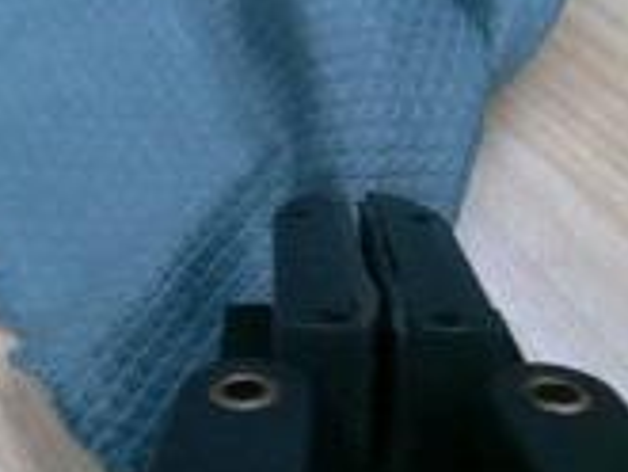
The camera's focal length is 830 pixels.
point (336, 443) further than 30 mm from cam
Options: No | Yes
Yes
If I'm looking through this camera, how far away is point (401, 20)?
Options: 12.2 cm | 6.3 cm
12.2 cm
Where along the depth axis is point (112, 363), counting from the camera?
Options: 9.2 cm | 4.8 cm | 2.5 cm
9.2 cm
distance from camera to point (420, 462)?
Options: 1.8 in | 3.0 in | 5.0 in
3.0 in
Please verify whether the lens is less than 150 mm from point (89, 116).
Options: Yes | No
Yes
